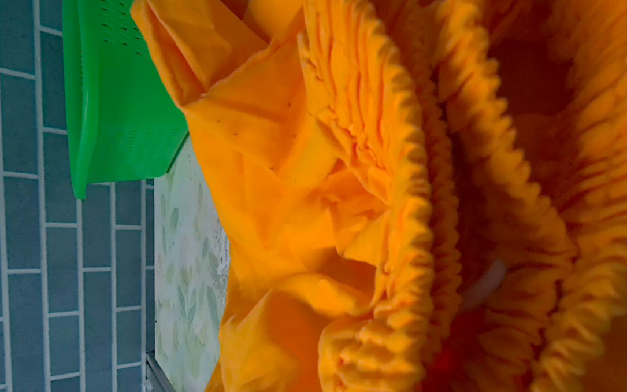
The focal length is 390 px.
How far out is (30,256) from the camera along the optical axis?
0.65 metres

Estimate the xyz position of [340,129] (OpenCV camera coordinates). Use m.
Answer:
(0.008, -0.016, 0.110)

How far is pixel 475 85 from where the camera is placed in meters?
0.07

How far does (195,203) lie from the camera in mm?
475

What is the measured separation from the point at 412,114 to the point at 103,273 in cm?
71.1

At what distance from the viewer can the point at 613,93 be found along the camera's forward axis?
6.7cm

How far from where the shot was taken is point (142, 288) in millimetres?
709

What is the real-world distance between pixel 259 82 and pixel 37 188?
0.59 metres

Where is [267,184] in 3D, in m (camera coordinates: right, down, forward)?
(-0.019, -0.003, 0.194)

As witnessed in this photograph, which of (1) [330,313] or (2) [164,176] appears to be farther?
(2) [164,176]

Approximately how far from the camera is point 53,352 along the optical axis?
0.66 meters

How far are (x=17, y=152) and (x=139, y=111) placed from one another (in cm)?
32.3

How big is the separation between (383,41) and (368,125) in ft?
0.06

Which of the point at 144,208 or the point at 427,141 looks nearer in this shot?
the point at 427,141

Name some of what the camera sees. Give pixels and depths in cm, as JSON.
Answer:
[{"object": "green perforated basket", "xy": [118, 52], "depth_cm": 41.1}]

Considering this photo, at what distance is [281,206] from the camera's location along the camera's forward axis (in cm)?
19.1

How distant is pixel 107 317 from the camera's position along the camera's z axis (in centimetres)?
68.7

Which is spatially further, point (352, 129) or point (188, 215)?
point (188, 215)
